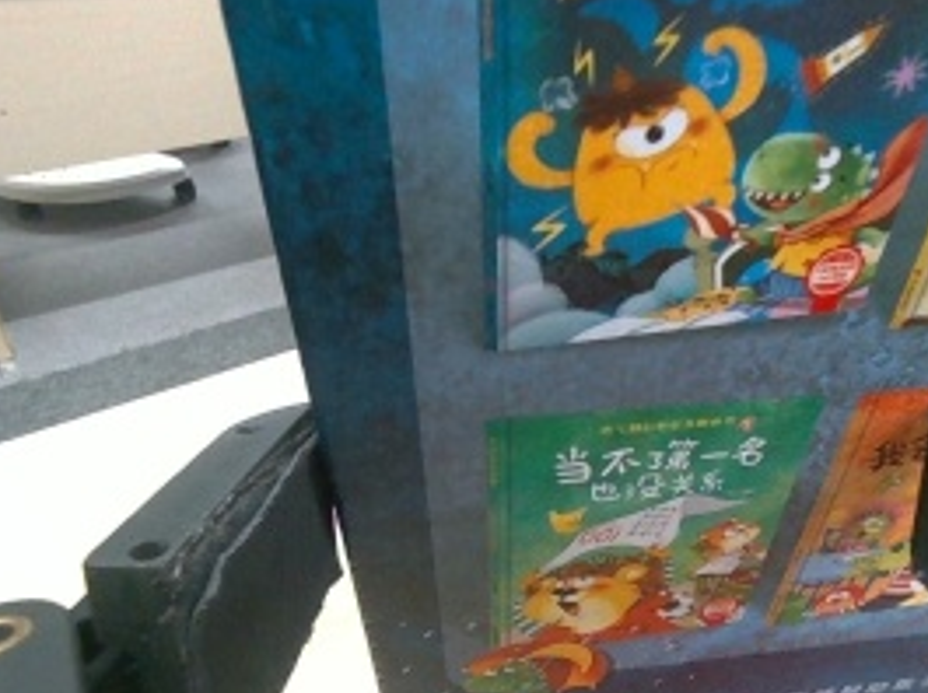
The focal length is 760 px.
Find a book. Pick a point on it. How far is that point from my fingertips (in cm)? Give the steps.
Where the fingertips would meet: pixel (609, 453), depth: about 11.4 cm
Book: pixel (705, 127), depth: about 6.7 cm
Forward = object depth - fingertip depth = 6.7 - 11.4 = -4.7 cm
Right of the fingertips: about 0.5 cm
Down from the fingertips: about -3.2 cm
Total distance = sqrt(forward^2 + right^2 + down^2) = sqrt((-4.7)^2 + 0.5^2 + (-3.2)^2) = 5.7 cm
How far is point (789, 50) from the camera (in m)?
0.064
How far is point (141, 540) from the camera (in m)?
0.065
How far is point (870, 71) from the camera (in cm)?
6.6
